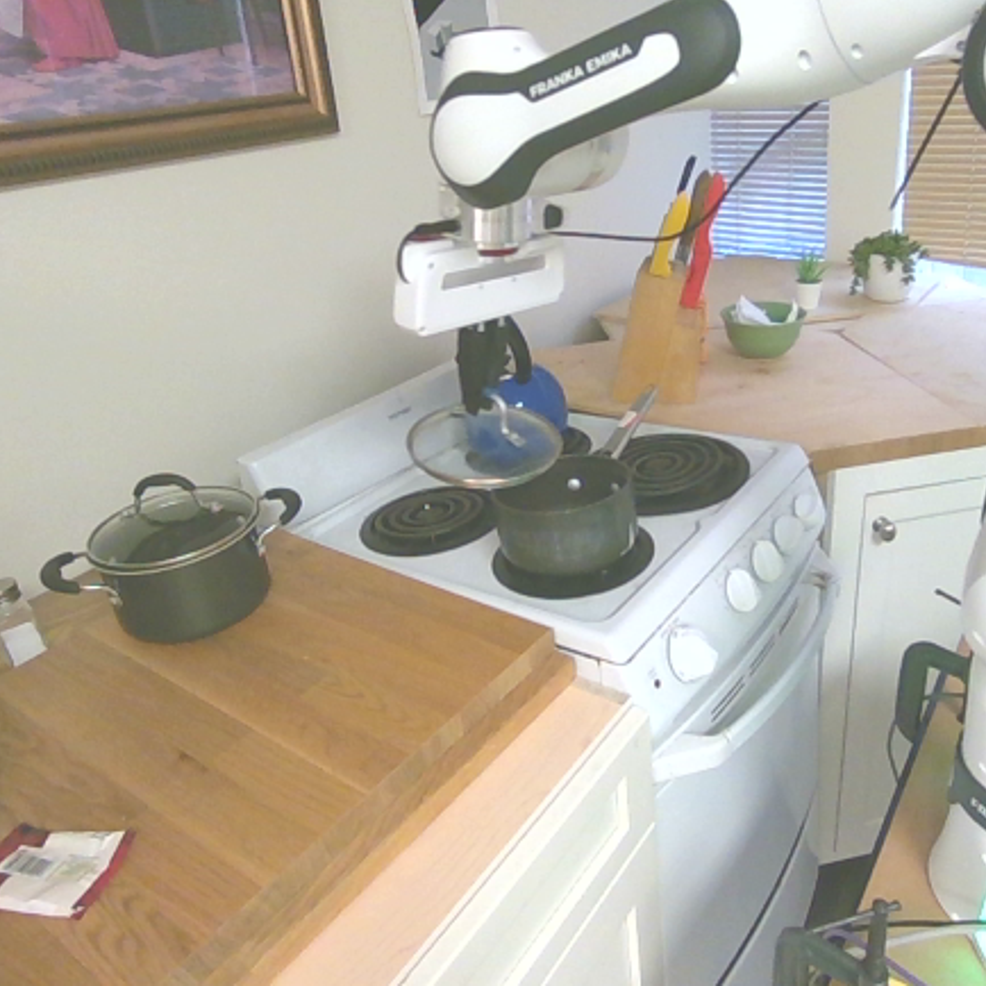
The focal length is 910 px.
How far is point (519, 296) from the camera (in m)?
0.890
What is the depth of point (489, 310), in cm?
86.3
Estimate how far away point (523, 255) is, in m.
0.881
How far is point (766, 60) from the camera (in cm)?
58.1
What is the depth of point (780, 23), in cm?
57.0
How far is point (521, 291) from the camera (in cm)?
89.0
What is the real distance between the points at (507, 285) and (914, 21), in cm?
43.5
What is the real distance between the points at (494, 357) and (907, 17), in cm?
48.3
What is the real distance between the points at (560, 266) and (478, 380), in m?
0.143
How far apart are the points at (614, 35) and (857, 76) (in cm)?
16.0
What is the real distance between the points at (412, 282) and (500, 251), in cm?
10.1
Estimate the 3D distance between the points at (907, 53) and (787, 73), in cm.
7.3
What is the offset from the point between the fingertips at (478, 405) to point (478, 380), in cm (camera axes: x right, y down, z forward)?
0.2, -2.3, -2.7
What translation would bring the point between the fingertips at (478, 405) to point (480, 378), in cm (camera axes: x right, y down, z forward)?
0.5, -2.6, -2.5
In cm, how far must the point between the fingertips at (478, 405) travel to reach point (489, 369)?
4.2
